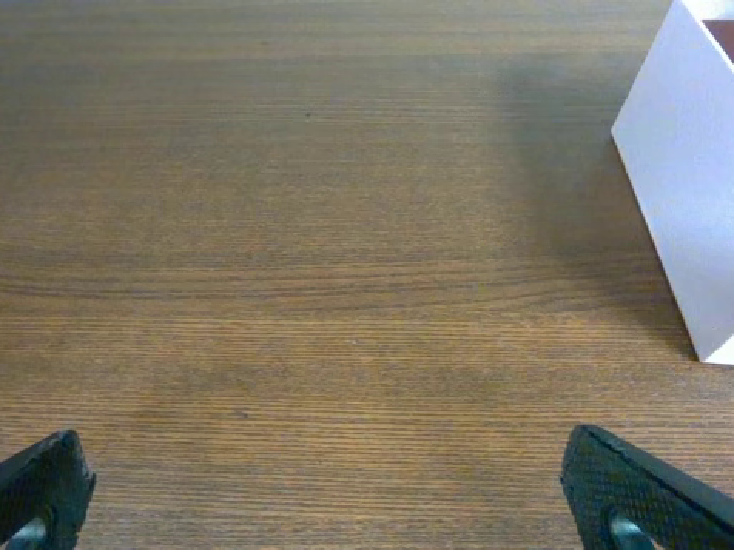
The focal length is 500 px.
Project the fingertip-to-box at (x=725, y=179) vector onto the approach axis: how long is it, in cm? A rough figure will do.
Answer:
15 cm forward.
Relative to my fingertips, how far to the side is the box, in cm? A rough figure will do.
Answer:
Roughly 18 cm to the right.
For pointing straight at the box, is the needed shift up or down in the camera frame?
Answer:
Direction: up.
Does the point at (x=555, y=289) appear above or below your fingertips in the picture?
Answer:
The point at (x=555, y=289) appears above the fingertips in the picture.
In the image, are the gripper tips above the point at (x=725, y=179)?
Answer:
No.
